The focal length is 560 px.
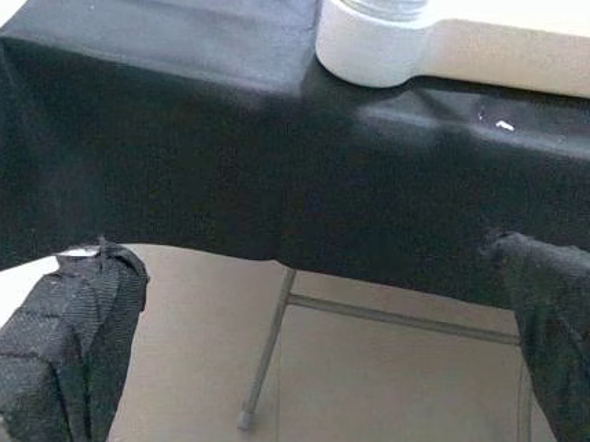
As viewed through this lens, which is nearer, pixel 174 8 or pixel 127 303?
pixel 127 303

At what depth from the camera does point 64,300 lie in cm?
7.5

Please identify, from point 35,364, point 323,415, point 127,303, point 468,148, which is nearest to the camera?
point 35,364

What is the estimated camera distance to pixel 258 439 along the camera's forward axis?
0.808m

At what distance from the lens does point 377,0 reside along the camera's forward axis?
0.240 m

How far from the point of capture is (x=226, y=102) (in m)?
0.252

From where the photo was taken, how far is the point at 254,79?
259 millimetres

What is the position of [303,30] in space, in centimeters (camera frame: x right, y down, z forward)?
(0.5, -10.1, 29.8)

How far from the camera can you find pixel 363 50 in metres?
0.253

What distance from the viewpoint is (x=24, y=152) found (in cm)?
27.3

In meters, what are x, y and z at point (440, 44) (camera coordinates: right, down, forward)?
(0.068, -0.082, 0.264)

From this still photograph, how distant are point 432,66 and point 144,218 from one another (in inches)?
6.47

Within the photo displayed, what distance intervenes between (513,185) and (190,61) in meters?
0.159

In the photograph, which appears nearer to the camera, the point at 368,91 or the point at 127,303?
the point at 127,303

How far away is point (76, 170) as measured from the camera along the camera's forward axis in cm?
28.0

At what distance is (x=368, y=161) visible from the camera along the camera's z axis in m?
0.261

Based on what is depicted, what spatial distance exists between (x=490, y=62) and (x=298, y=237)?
4.99 inches

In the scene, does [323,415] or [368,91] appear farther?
[323,415]

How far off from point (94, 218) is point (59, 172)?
30 millimetres

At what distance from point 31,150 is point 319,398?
682 millimetres

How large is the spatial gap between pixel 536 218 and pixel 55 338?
246 millimetres

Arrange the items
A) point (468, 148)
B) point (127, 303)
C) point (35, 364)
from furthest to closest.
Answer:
point (468, 148) > point (127, 303) > point (35, 364)

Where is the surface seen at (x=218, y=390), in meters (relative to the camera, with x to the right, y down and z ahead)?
(-0.114, 0.253, 0.840)
